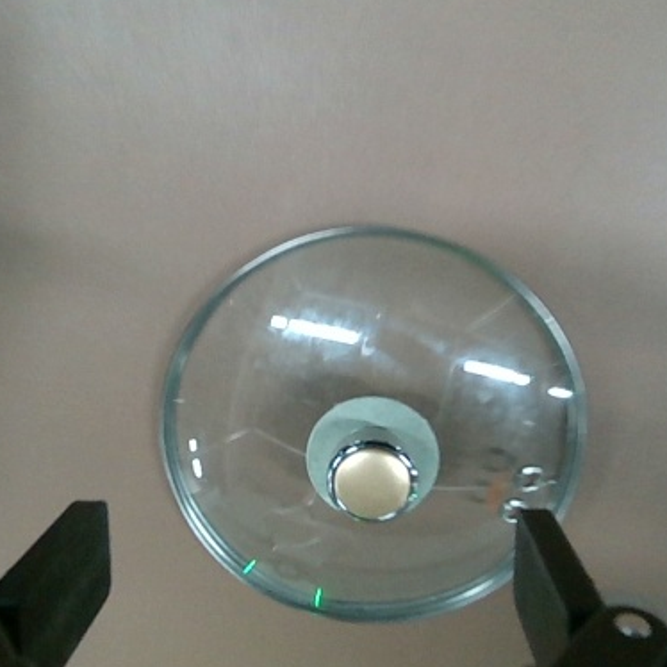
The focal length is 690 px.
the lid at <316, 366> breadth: 24.4 centimeters.
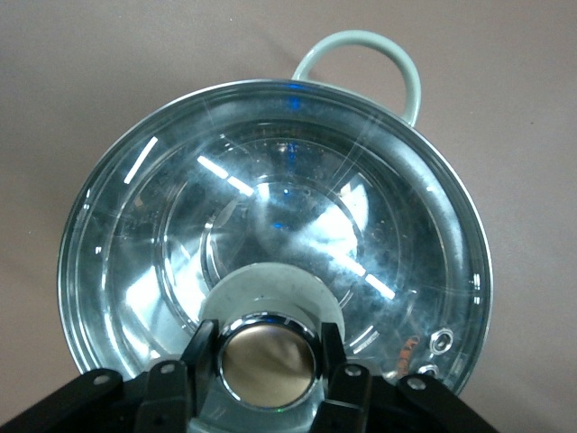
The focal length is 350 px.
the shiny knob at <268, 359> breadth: 3.8 centimeters.
